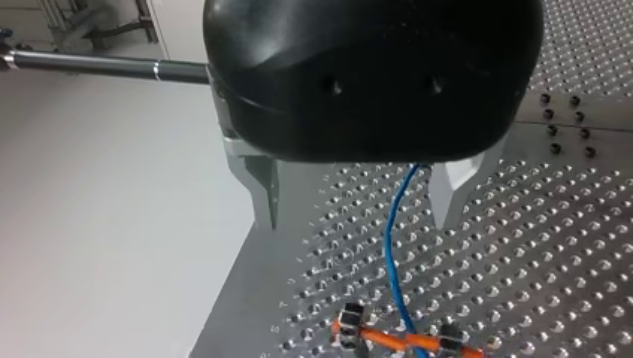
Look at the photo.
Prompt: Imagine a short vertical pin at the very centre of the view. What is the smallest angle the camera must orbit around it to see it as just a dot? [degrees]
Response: 49 deg

